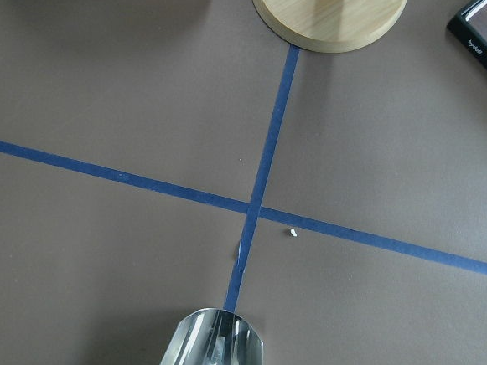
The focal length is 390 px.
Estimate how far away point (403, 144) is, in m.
0.350
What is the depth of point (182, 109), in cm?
35.4
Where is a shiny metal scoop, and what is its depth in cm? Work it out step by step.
Position in the image: (214, 355)
Opposite edges: (166, 351), (262, 351)
Span in pixels = 262 - 166 = 96 px
Physical span ~ 7.8 cm
Depth = focal length * physical span / span in pixels = 390 * 7.8 / 96 = 31.7 cm
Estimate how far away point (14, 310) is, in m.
0.333
